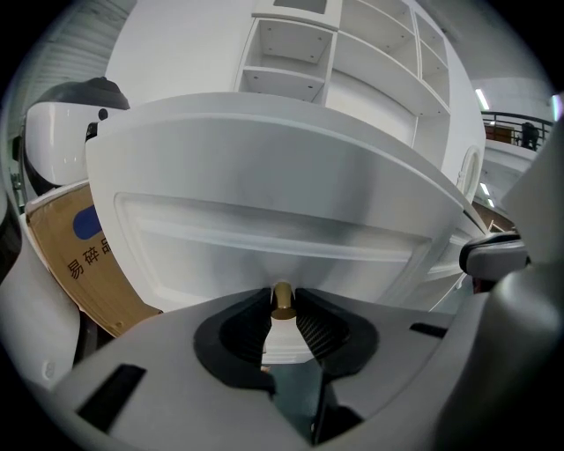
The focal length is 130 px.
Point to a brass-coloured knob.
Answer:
[282,300]

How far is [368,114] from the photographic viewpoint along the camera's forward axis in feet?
1.529

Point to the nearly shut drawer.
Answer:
[265,239]
